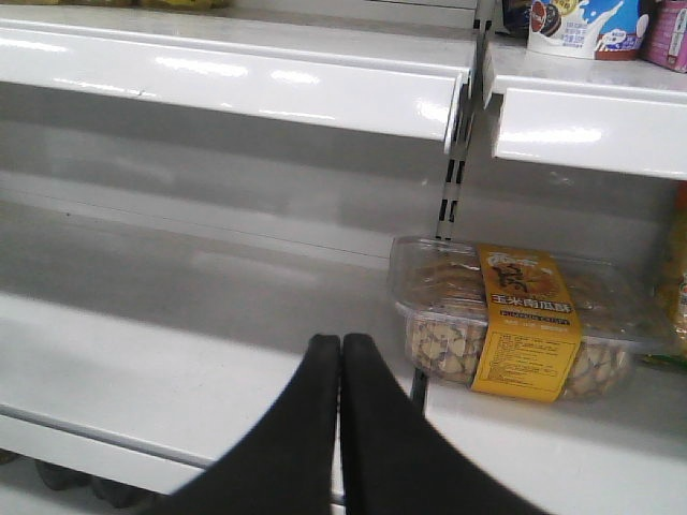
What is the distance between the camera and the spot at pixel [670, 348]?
Depth: 432 millimetres.
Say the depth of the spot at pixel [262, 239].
Its depth is about 723 millimetres.
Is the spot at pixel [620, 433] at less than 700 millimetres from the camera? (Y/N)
Y
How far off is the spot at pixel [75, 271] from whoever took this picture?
Close to 646 millimetres.
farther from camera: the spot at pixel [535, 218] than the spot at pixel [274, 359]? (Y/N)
Y
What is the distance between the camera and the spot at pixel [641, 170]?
That's 212 millimetres.
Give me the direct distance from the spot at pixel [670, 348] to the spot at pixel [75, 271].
I get 624 millimetres.
